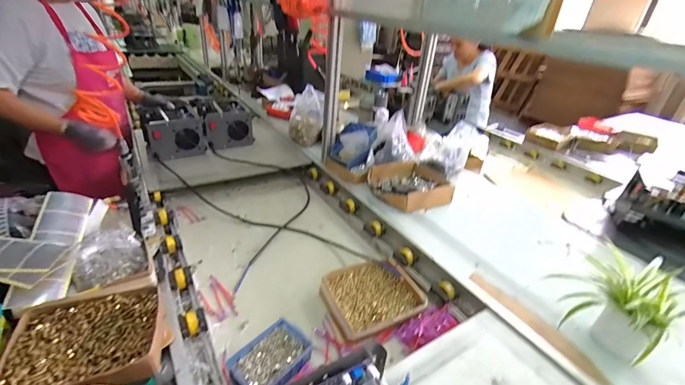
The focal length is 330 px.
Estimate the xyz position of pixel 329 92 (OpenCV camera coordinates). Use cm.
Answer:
(-4.7, -37.1, 124.0)

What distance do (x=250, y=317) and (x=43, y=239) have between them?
466 millimetres

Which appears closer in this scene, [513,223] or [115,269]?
[115,269]

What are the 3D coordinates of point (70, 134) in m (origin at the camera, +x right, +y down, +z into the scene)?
(-1.026, -0.220, 1.259)

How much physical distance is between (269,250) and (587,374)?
79.2cm

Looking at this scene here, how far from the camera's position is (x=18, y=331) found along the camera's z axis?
571mm

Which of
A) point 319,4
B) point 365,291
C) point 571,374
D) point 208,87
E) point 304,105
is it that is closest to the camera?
point 571,374

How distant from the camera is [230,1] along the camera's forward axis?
1.926 metres

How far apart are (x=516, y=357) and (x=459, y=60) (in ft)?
5.689

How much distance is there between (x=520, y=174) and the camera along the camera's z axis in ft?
5.099

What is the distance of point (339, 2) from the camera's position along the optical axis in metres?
1.051

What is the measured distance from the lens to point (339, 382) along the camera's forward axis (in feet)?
1.360

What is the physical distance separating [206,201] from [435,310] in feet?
2.869

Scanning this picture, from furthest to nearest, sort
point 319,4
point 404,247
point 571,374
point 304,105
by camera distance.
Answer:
1. point 304,105
2. point 319,4
3. point 404,247
4. point 571,374

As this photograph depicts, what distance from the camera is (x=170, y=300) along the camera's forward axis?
2.424ft

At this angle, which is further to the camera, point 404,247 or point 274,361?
point 404,247

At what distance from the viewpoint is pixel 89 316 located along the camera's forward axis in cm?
61.4

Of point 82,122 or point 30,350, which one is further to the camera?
point 82,122

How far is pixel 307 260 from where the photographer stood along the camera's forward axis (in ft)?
3.134

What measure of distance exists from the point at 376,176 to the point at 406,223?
274 millimetres

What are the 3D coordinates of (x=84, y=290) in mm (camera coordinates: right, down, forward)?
(-508, 193, 657)

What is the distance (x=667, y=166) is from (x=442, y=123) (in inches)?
42.38

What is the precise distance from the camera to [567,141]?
1745 millimetres
